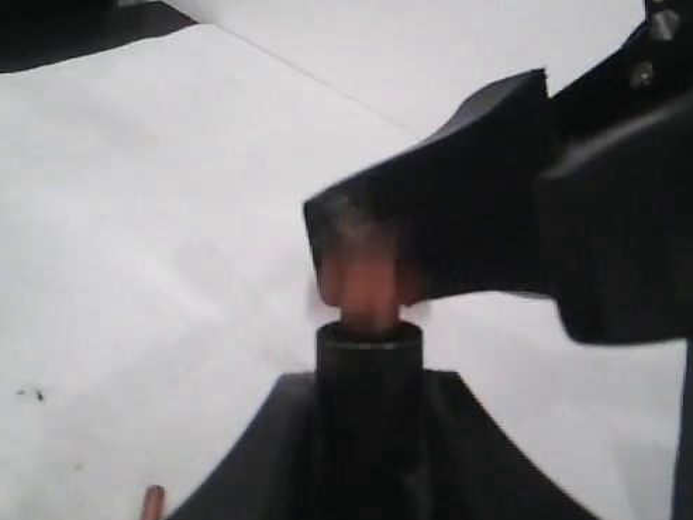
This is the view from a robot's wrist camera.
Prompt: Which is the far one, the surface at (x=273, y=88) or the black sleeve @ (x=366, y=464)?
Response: The surface at (x=273, y=88)

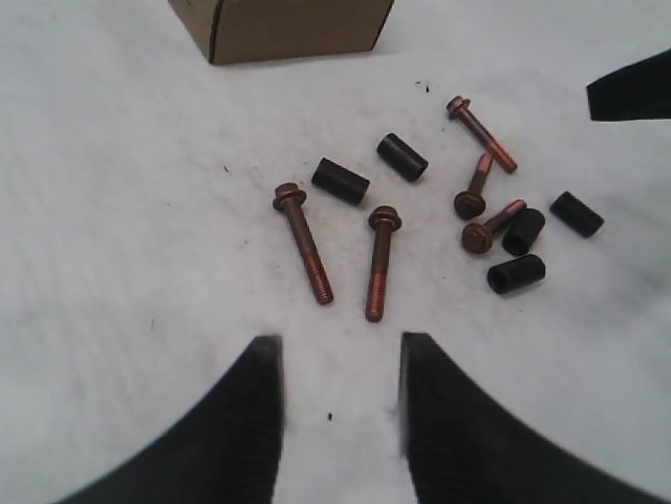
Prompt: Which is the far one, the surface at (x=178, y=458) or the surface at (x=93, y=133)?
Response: The surface at (x=93, y=133)

